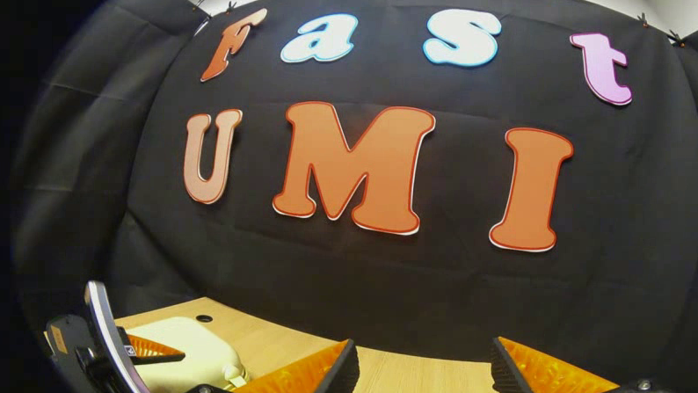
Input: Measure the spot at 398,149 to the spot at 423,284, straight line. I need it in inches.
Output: 13.2 inches
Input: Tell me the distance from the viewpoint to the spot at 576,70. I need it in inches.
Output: 17.9 inches
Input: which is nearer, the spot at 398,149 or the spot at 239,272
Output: the spot at 398,149
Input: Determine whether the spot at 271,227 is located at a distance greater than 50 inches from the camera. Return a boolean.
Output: false
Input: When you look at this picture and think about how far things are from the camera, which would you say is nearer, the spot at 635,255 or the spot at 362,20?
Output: the spot at 635,255
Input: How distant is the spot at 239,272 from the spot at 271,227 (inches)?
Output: 7.8 inches
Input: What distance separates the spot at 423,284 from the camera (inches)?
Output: 22.3 inches
